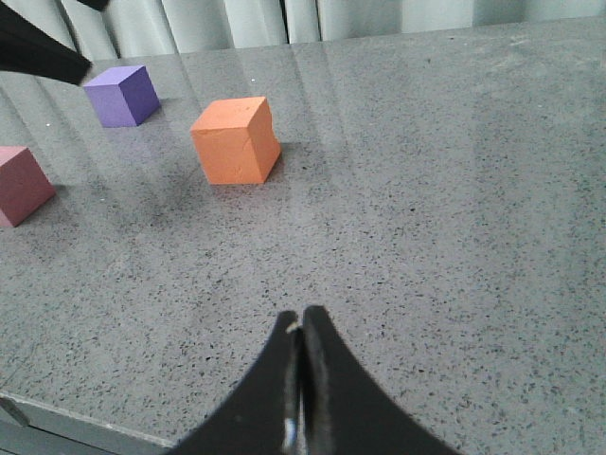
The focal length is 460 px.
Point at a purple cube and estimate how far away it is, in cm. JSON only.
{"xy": [123, 97], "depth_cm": 61.0}
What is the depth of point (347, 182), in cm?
41.1
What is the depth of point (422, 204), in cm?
36.3
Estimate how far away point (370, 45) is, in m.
0.68
